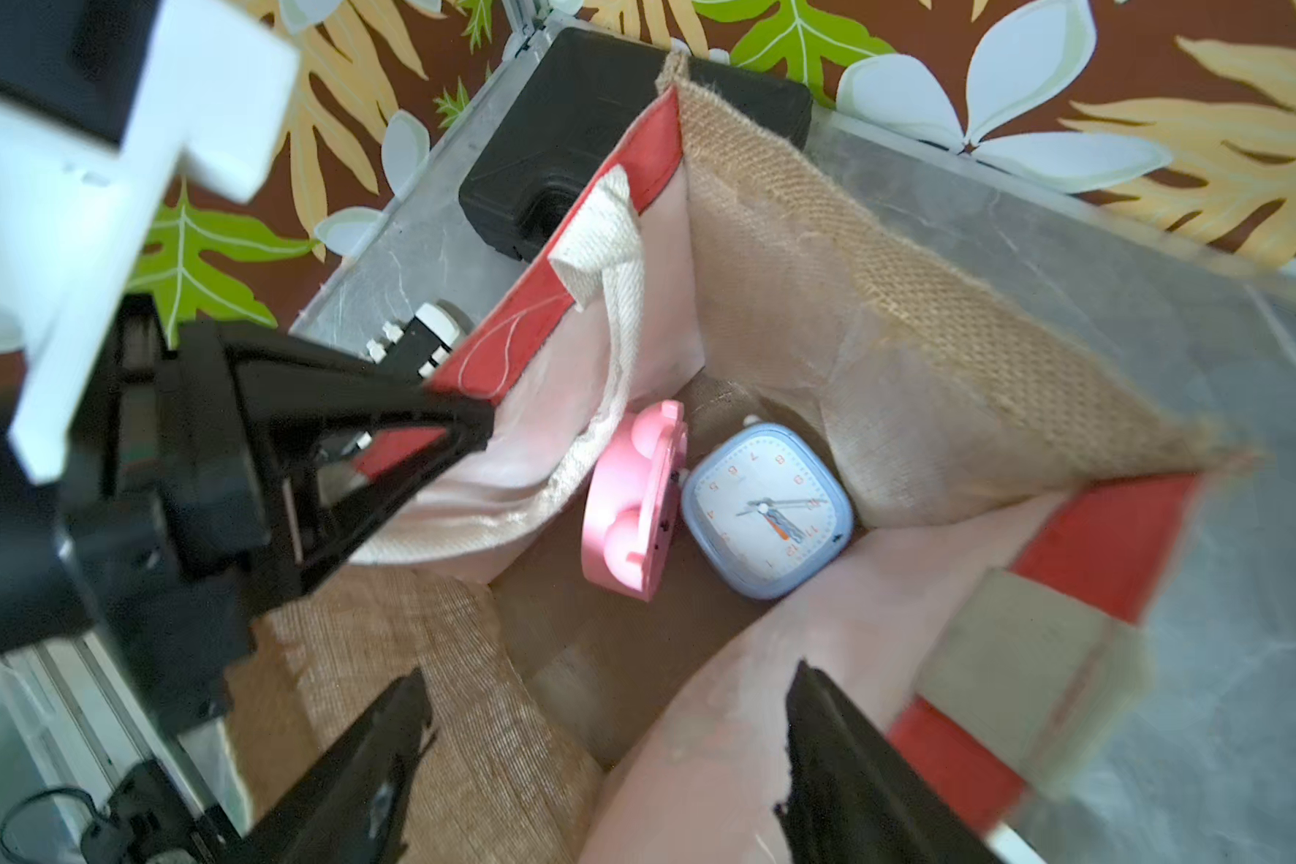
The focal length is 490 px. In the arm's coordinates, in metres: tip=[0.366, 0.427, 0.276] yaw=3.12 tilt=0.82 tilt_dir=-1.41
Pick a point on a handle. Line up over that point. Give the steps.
Handle: pixel (609, 236)
Going straight down, the gripper lands at: (672, 639)
Error right in the picture ≈ -0.002 m
Error up in the picture ≈ 0.124 m
Picture right, in the arm's axes = (cos(yaw), sin(yaw)) = (cos(3.12), sin(3.12)) = (-1.000, 0.022)
Picture up, in the arm's axes = (-sin(yaw), cos(yaw)) = (-0.022, -1.000)
Move = error right × picture right + error up × picture up = -0.002 × (-1.000, 0.022) + 0.124 × (-0.022, -1.000) = (-0.001, -0.124) m
Target = tip + move = (0.366, 0.427) + (-0.001, -0.124) = (0.365, 0.303) m
Distance to move = √((-0.001)² + (-0.124)²) = 0.124 m
Lined up before the move (within 0.02 m)? 0.124 ≥ 0.02, so no
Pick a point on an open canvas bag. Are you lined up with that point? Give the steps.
Open canvas bag: pixel (884, 305)
Going straight down, the gripper lands at: (672, 639)
Error right in the picture ≈ 0.084 m
Error up in the picture ≈ 0.103 m
Picture right, in the arm's axes = (cos(yaw), sin(yaw)) = (cos(3.12), sin(3.12)) = (-1.000, 0.022)
Picture up, in the arm's axes = (-sin(yaw), cos(yaw)) = (-0.022, -1.000)
Move = error right × picture right + error up × picture up = 0.084 × (-1.000, 0.022) + 0.103 × (-0.022, -1.000) = (-0.086, -0.101) m
Target = tip + move = (0.366, 0.427) + (-0.086, -0.101) = (0.280, 0.326) m
Distance to move = √((-0.086)² + (-0.101)²) = 0.133 m
Lined up (within 0.02 m)? 0.133 ≥ 0.02, so no
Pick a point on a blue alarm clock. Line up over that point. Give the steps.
Blue alarm clock: pixel (764, 511)
Going straight down, the gripper lands at: (672, 639)
Error right in the picture ≈ 0.064 m
Error up in the picture ≈ 0.073 m
Picture right, in the arm's axes = (cos(yaw), sin(yaw)) = (cos(3.12), sin(3.12)) = (-1.000, 0.022)
Picture up, in the arm's axes = (-sin(yaw), cos(yaw)) = (-0.022, -1.000)
Move = error right × picture right + error up × picture up = 0.064 × (-1.000, 0.022) + 0.073 × (-0.022, -1.000) = (-0.066, -0.072) m
Target = tip + move = (0.366, 0.427) + (-0.066, -0.072) = (0.300, 0.355) m
Distance to move = √((-0.066)² + (-0.072)²) = 0.098 m
Lined up before the move (within 0.02 m)? 0.098 ≥ 0.02, so no
